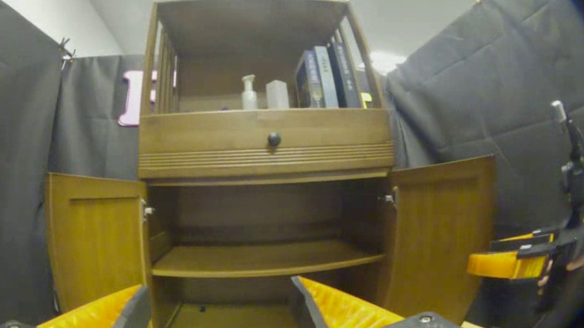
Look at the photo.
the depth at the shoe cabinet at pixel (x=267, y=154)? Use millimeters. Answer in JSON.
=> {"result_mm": 256}
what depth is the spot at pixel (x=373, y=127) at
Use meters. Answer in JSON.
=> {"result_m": 0.284}
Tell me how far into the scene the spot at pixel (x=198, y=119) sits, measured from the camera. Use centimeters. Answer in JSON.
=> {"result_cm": 24.5}
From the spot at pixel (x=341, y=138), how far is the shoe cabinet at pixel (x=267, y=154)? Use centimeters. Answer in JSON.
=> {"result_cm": 8.0}
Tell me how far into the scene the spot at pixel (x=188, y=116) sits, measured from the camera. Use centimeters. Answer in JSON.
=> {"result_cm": 24.3}
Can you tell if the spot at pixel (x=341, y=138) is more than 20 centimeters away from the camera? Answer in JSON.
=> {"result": true}
